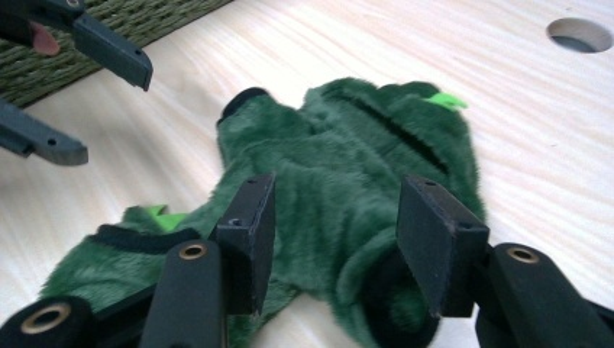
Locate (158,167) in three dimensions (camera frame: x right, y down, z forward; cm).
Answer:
(-10.9, -0.5, 23.1)

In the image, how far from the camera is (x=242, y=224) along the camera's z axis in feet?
0.235

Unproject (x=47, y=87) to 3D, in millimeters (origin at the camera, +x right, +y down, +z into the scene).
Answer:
(-231, -77, 278)

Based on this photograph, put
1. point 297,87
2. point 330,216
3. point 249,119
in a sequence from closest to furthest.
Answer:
1. point 330,216
2. point 249,119
3. point 297,87

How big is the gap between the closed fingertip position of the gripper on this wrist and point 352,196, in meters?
0.042

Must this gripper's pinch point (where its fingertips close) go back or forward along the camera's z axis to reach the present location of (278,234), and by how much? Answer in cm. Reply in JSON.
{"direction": "forward", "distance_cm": 4.8}

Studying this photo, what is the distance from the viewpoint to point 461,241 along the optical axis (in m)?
0.070

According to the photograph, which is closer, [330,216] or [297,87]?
[330,216]

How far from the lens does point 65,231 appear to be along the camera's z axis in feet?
0.689

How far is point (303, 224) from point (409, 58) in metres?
0.190

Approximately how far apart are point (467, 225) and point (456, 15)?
11.74 inches

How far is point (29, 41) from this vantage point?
0.201m

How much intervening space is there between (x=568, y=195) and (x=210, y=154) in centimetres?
23.8

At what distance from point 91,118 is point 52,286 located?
196 mm

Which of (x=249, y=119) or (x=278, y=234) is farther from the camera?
(x=249, y=119)

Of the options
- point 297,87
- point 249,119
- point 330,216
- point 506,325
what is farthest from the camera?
point 297,87

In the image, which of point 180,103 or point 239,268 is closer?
point 239,268

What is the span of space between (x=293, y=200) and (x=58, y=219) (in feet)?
0.569

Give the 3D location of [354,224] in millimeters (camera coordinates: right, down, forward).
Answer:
(22, 23, 144)

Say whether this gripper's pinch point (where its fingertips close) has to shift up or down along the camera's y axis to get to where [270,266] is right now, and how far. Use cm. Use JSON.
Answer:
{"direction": "down", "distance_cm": 1.9}

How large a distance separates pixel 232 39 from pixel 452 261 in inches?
11.72

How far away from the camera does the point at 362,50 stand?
0.923 ft

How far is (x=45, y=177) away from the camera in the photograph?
0.236 meters

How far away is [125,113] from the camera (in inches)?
10.41

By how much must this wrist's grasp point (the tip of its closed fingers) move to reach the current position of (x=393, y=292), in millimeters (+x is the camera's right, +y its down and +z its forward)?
(27, 42, 16)

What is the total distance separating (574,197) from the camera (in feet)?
0.628

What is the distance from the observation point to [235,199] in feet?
0.274
